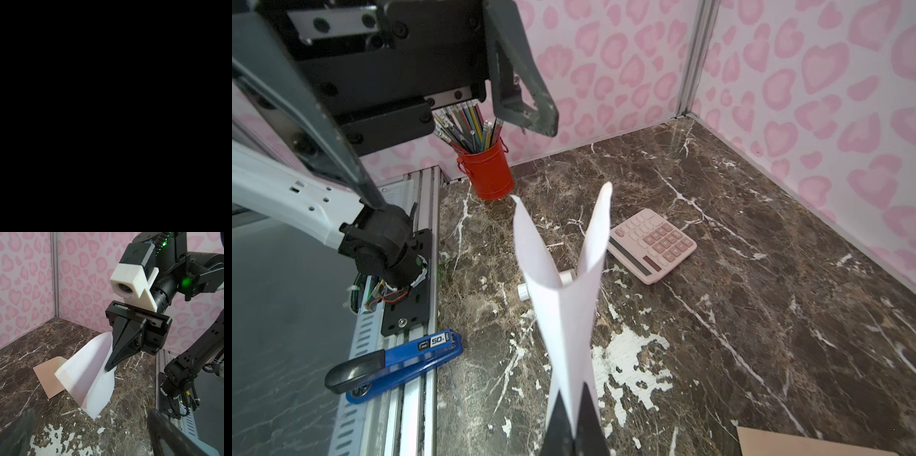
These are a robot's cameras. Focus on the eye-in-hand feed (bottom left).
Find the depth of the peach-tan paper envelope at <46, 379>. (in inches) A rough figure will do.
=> approximately 18 inches
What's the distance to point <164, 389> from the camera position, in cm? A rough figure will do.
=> approximately 54 centimeters
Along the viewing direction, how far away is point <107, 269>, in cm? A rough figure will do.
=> approximately 70 centimeters
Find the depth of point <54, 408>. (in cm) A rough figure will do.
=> approximately 39 centimeters
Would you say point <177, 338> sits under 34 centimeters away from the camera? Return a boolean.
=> false
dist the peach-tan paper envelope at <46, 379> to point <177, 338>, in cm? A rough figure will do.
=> approximately 72 centimeters
